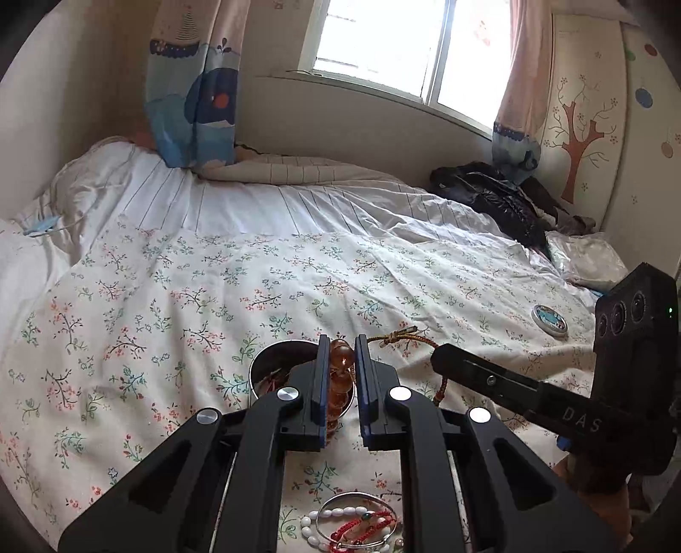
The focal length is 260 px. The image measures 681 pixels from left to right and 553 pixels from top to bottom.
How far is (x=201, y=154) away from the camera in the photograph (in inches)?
28.07

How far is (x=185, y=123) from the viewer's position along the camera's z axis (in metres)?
0.630

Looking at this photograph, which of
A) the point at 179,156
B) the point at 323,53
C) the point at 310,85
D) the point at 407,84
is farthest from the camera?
the point at 407,84

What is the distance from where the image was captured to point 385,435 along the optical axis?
0.066 meters

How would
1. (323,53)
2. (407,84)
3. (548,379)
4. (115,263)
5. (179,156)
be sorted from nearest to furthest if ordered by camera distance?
(548,379), (115,263), (179,156), (323,53), (407,84)

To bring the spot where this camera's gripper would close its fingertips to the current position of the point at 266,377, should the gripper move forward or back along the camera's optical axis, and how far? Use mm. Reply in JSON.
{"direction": "forward", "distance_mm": 113}

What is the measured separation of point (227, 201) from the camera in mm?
655

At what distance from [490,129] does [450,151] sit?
419 millimetres

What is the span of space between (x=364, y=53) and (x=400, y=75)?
22.2 cm

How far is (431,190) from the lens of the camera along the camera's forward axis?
3.668ft

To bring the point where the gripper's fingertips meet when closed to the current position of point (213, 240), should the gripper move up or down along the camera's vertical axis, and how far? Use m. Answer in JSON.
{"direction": "up", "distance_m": 0.112}

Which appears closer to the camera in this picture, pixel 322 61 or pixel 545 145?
pixel 322 61

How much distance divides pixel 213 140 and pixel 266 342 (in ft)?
2.470

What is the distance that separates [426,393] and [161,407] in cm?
29.5

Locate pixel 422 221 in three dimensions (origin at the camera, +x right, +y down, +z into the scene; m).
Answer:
(0.267, -0.176, 0.786)

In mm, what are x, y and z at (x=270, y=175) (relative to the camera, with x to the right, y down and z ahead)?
(-223, -337, 802)

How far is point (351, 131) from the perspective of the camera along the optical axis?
988mm

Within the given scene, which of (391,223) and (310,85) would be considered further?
(310,85)

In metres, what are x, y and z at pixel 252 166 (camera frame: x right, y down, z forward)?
(-0.289, -0.374, 0.795)

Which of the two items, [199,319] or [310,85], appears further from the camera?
[310,85]

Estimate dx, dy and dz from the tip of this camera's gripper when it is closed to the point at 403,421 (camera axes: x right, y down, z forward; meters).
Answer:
(0.020, 0.010, -0.060)

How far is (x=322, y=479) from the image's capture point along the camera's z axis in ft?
0.590

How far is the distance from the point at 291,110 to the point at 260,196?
461mm

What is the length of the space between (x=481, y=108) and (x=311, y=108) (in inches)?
40.67

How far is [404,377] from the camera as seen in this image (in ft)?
0.989

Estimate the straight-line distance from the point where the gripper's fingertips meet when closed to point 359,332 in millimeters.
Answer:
223

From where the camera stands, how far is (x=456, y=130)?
109.8cm
